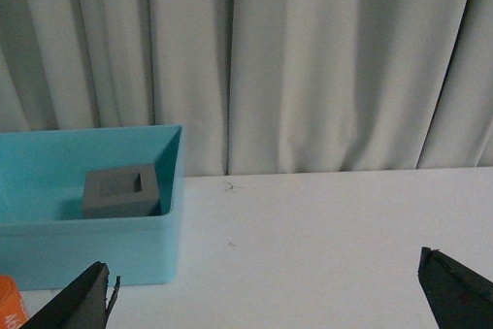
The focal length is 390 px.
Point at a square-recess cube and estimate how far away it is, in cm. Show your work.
Pixel: (118, 192)
Edge pixels: (83, 197), (158, 188)
Span in the image = √((158 - 83)² + (197 - 188)²) = 76 px
Real span ≈ 8.9 cm
Distance from the camera = focal length · real span / span in the image = 390 · 8.9 / 76 = 45.7 cm
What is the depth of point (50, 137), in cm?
59.4
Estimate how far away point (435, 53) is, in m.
0.53
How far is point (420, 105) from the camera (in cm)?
58.3
